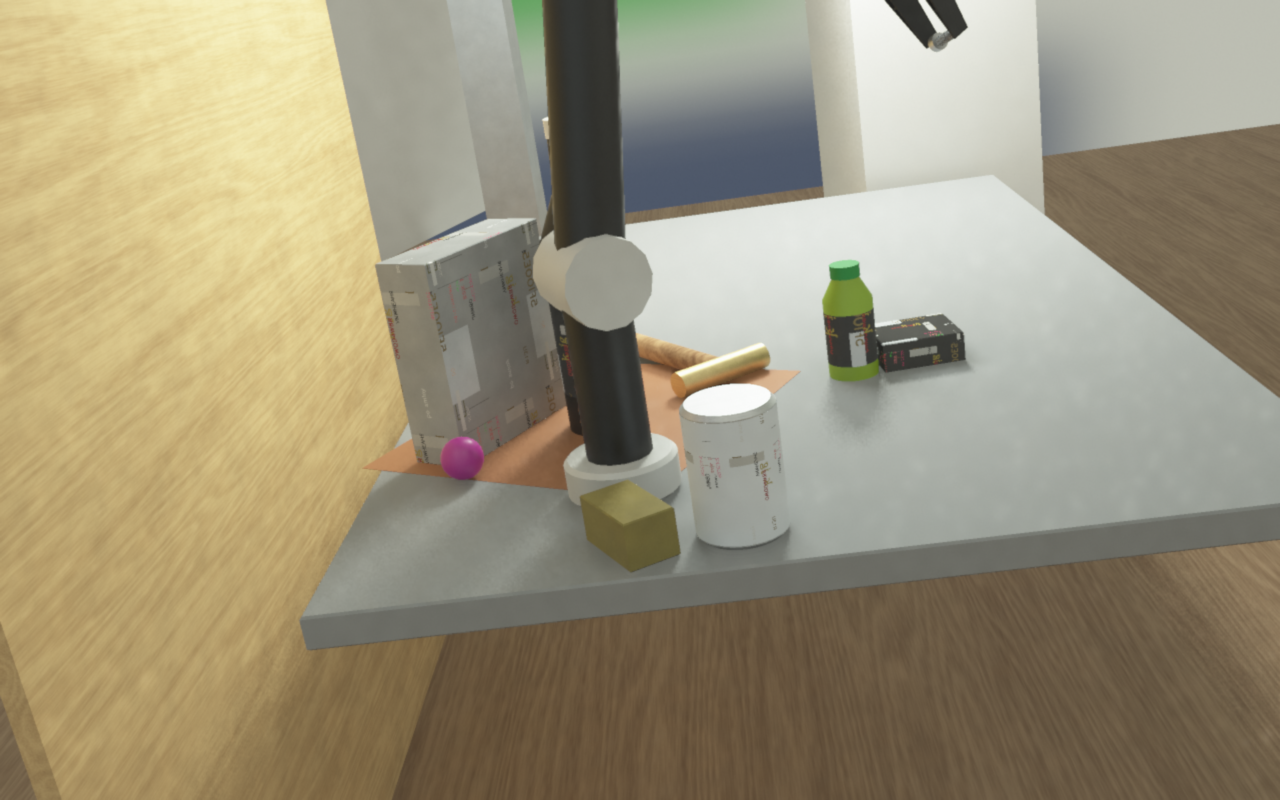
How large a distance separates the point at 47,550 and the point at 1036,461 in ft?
2.655

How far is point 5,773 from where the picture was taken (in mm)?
2134

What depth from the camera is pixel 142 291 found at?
1.306 meters

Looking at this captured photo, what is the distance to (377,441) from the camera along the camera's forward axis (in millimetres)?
2077

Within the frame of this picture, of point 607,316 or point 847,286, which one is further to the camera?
point 847,286

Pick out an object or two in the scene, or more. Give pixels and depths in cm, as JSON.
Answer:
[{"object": "hammer", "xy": [702, 364], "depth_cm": 134.7}, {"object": "box", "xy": [918, 342], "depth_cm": 131.5}]

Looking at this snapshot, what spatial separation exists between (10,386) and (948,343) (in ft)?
2.809

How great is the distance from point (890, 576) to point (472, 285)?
19.33 inches

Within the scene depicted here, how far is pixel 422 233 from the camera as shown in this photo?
5.801m

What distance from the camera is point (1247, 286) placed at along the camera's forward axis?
140.47 inches

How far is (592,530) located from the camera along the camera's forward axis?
1.034 metres

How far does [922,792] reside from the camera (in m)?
1.757

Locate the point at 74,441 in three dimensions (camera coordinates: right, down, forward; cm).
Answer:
(-48.9, 3.6, 113.7)

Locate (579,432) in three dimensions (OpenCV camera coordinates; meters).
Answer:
(-0.059, 0.032, 1.278)

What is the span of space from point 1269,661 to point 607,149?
1429 mm

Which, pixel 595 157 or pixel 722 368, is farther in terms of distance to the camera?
pixel 722 368

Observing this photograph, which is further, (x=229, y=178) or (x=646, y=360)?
(x=229, y=178)

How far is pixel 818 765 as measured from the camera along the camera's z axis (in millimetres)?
1845
